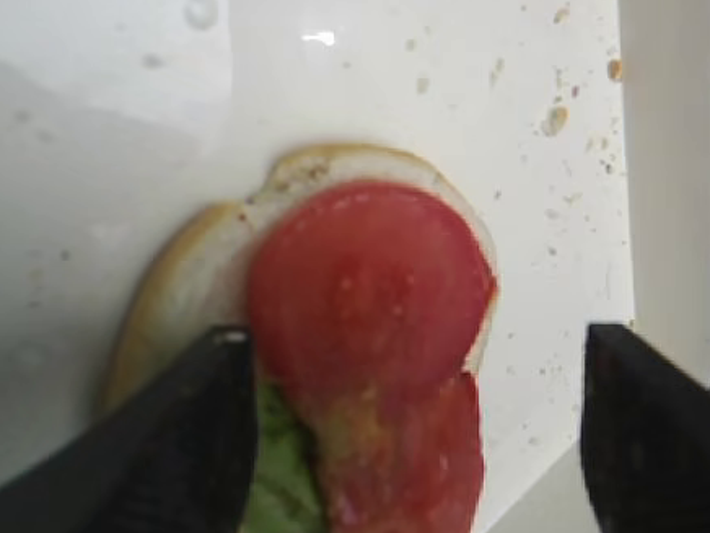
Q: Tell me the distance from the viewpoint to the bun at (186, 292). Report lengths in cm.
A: ~13.7 cm
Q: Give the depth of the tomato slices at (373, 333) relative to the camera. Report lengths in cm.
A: ~14.6 cm
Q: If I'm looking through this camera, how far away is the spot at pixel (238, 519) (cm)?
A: ~11.5 cm
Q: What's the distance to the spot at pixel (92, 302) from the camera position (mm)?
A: ~138 mm
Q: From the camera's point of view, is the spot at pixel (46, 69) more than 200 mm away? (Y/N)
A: N
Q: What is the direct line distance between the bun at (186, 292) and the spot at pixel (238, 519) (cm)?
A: ~3.9 cm
